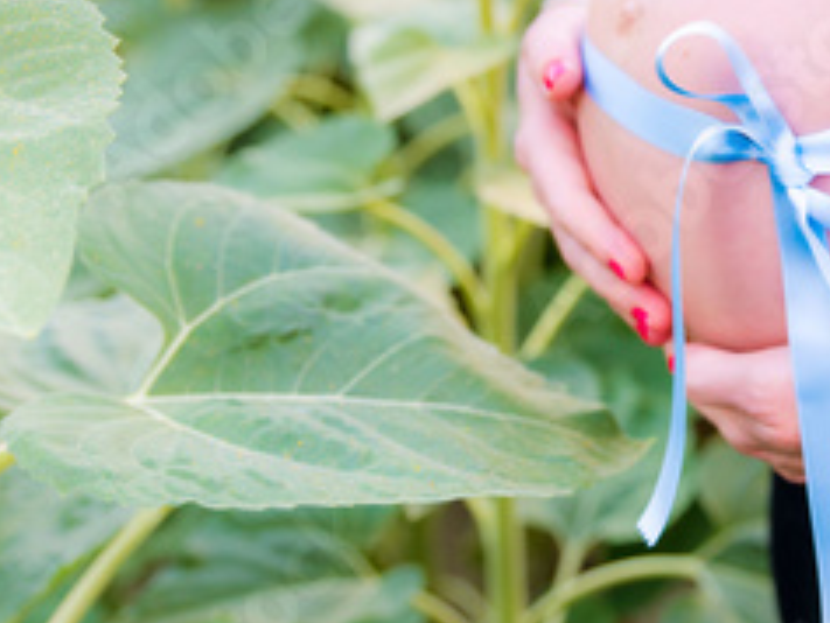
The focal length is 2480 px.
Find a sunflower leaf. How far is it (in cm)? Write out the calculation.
Location: (299, 379)
Opposite edges: (12, 414), (635, 449)
Span in pixels = √((635 - 12)² + (449 - 414)²) = 624 px
Physical span ≈ 26.0 cm
Distance from the camera = focal length · physical span / span in pixels = 2480 · 26.0 / 624 = 103.3 cm
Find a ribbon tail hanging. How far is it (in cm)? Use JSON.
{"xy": [824, 470], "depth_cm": 91.9}
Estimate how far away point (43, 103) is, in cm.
85.7
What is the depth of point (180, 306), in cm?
105.7
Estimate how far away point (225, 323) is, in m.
1.05
